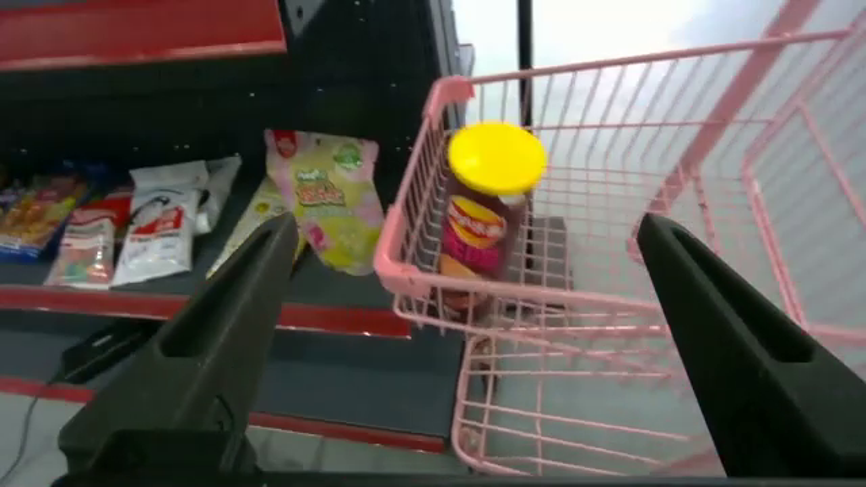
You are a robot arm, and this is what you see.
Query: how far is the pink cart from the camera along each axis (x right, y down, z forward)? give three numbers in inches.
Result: 14.6, -5.6, 23.0
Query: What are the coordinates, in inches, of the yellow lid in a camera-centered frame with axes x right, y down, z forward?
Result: 1.8, -2.3, 11.9
